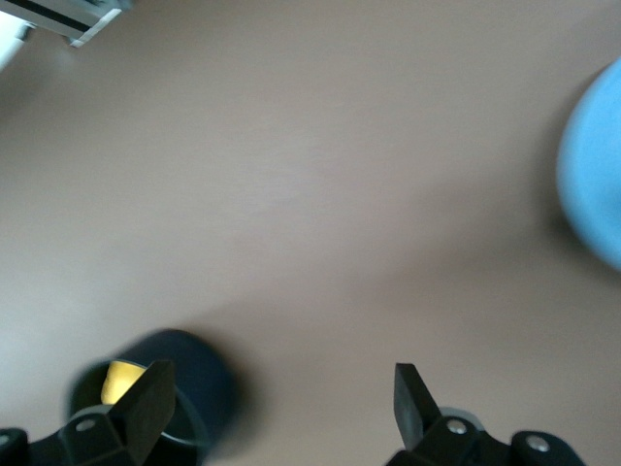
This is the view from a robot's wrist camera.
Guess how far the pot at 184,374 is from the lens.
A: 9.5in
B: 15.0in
B

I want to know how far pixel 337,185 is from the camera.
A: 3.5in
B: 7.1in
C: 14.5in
C

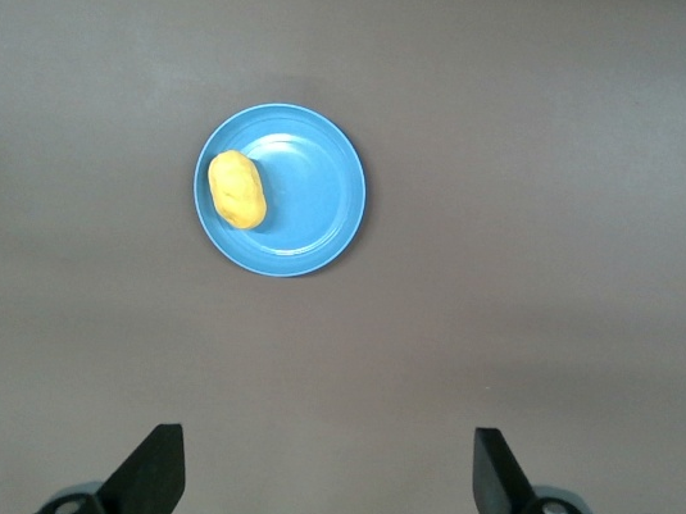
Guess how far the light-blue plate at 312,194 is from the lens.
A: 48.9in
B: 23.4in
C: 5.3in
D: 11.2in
B

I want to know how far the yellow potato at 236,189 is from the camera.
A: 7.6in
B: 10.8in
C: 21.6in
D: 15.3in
C

